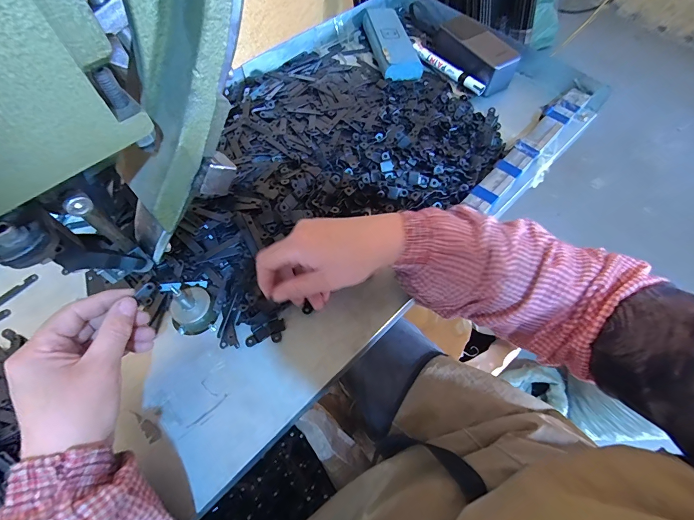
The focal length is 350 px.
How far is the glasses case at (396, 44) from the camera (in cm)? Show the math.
Edges: (372, 8), (407, 80)
Physical span across the line of sight ~ 13.0 cm
Span in pixels = sqrt((407 - 372)**2 + (80 - 8)**2) = 80 px
Depth = focal length * physical span / span in pixels = 350 * 13.0 / 80 = 56.9 cm
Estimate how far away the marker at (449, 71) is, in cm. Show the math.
Edges: (412, 45), (484, 92)
Physical span across the line of sight ~ 13.2 cm
Span in pixels = sqrt((484 - 412)**2 + (92 - 45)**2) = 86 px
Depth = focal length * physical span / span in pixels = 350 * 13.2 / 86 = 53.7 cm
